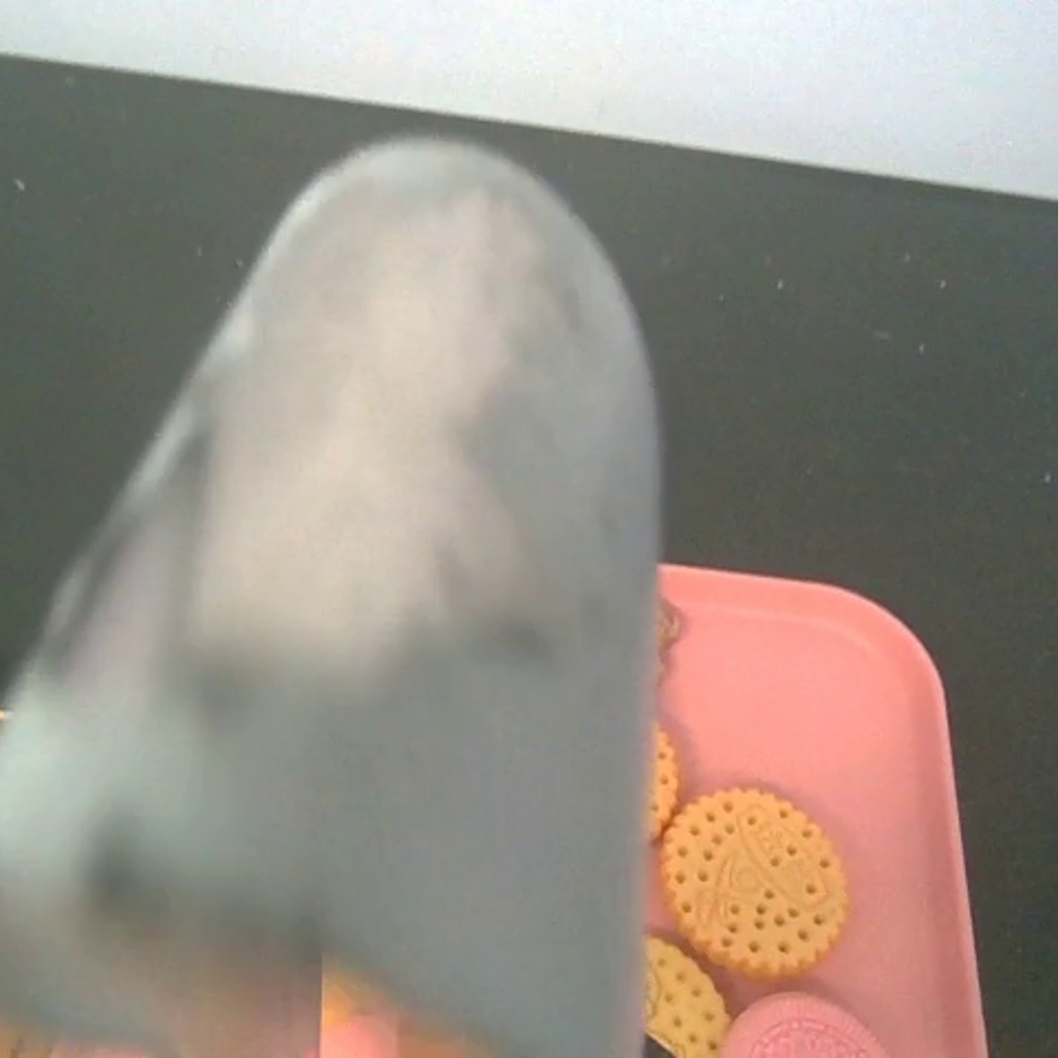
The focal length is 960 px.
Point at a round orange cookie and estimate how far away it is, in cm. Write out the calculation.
Pixel: (757, 887)
Edge pixels: (677, 922), (831, 845)
Size in pixels = √((831 - 677)² + (922 - 845)²) = 172 px
Physical size ≈ 4.6 cm
Distance from the camera = focal length · physical size / size in pixels = 960 · 4.6 / 172 = 25.7 cm
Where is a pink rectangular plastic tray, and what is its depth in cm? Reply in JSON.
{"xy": [803, 715], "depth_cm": 28.0}
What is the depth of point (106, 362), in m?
0.397
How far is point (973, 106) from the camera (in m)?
0.415
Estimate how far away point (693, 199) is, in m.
0.434
